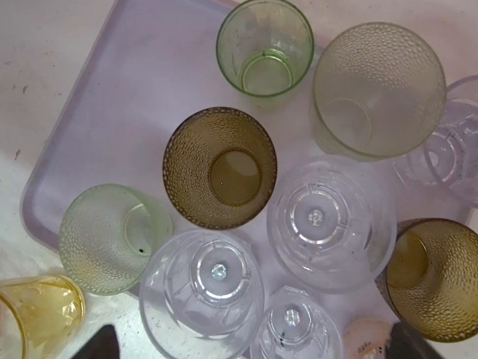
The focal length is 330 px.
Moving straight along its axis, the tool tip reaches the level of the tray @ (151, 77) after 10.6 in.
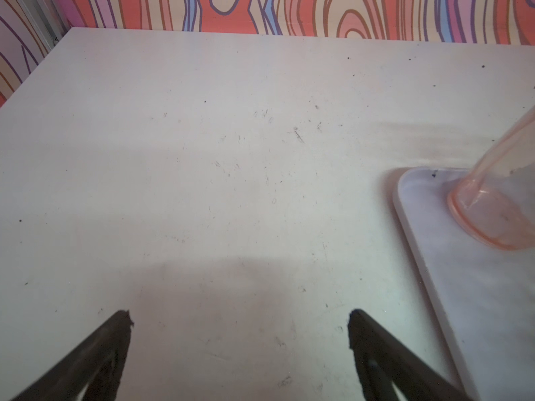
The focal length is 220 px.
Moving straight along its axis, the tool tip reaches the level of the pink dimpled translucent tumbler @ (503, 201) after 4.0 in.
